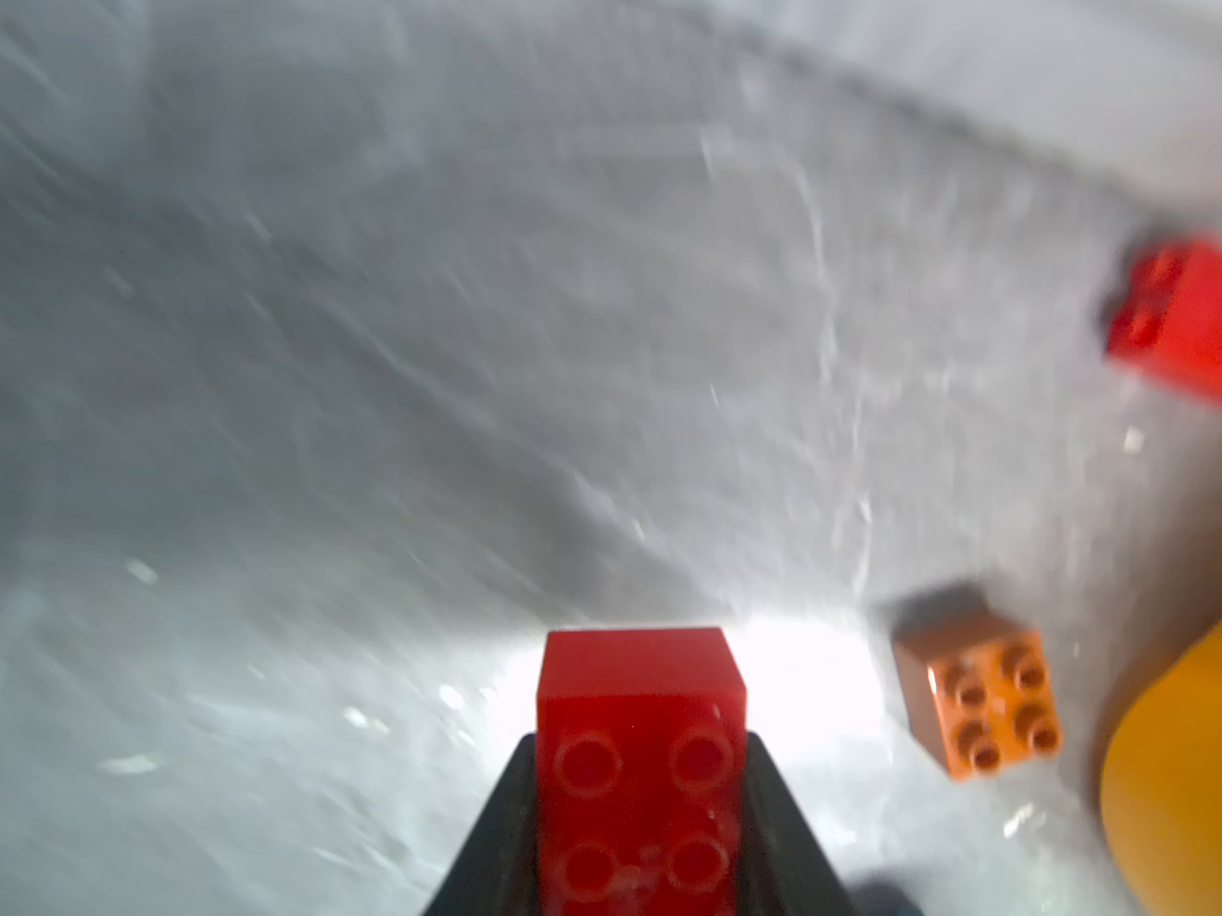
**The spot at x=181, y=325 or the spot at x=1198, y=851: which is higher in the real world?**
It's the spot at x=1198, y=851.

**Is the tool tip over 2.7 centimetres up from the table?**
Yes.

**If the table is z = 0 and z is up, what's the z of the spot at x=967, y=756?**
Its height is 2.2 centimetres.

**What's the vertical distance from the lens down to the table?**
It's 15.0 centimetres up.

